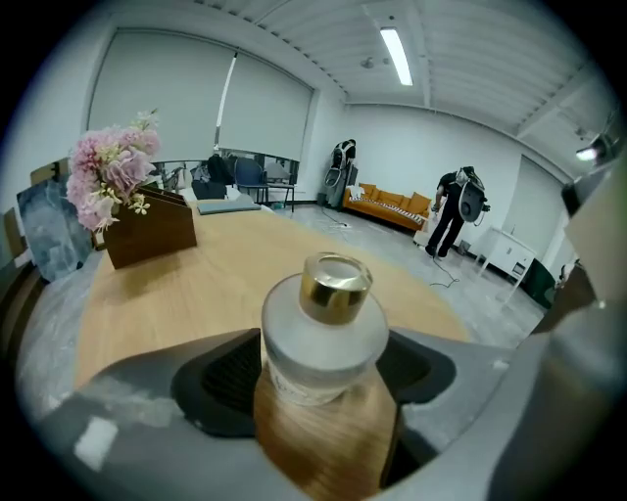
**What's the distance to pixel (329, 150) from the camera position? Report lengths in cm.**
293

**Judging from the image, how far is pixel (332, 239) from pixel (267, 157)? Report lengths in cm.**
267

**Tell me the distance from the viewpoint to pixel (341, 153). Report lengths in cm.**
253

**Of pixel (200, 159) and pixel (267, 157), which lies nearer to the camera?**
pixel (200, 159)

**Using depth, how far is pixel (341, 153) from pixel (391, 179)? Report lengths in cm.**
115

